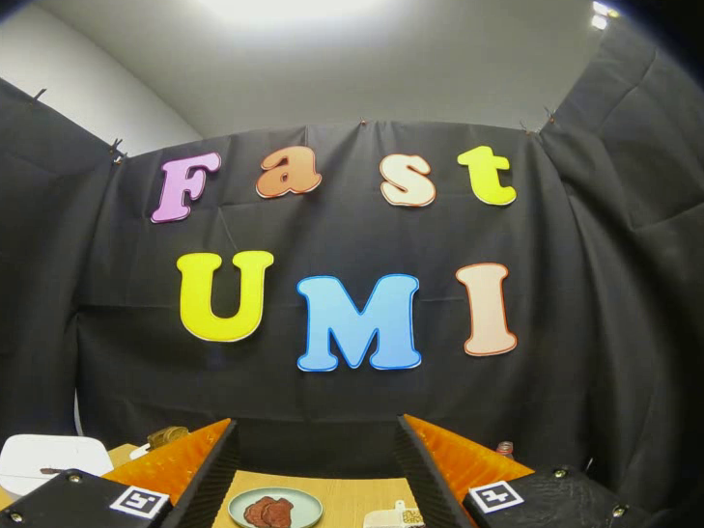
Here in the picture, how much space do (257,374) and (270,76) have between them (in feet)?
7.749

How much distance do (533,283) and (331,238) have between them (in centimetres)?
66.2

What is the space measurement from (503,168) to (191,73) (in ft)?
7.567

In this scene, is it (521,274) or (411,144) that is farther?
(411,144)

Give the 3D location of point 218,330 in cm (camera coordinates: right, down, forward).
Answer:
(-40.8, 22.9, 87.3)

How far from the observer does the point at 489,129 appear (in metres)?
1.141

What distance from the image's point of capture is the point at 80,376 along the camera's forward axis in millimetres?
799

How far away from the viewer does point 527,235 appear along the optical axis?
3.025 ft

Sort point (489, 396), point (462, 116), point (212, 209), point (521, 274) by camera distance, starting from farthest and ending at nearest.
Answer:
point (462, 116), point (212, 209), point (521, 274), point (489, 396)

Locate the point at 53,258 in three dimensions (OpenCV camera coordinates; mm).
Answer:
(-1157, -67, 796)

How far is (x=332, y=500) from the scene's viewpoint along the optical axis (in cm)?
53.2

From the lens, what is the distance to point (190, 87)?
190.2cm

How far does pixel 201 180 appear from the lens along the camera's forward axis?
1.037 metres

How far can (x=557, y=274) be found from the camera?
2.706 ft

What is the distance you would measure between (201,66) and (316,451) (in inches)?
108.05

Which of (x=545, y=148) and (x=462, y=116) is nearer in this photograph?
(x=545, y=148)

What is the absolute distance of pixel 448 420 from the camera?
746mm

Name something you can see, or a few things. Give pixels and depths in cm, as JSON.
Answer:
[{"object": "green plate", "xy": [275, 511], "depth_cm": 44.3}]
